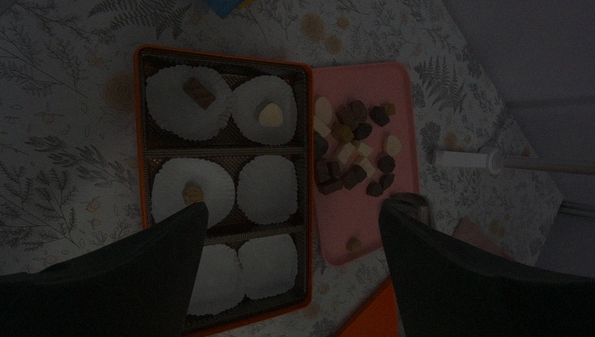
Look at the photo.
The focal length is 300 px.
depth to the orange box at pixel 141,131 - 303 mm.
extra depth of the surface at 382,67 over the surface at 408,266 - 385 mm.
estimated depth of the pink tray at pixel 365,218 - 511 mm.
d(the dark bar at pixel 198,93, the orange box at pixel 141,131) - 83 mm.
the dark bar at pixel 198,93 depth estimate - 354 mm.
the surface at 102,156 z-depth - 332 mm.
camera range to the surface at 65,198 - 319 mm.
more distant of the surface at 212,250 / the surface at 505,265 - The surface at 212,250.
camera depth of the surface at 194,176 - 366 mm.
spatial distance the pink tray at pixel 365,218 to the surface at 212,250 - 258 mm.
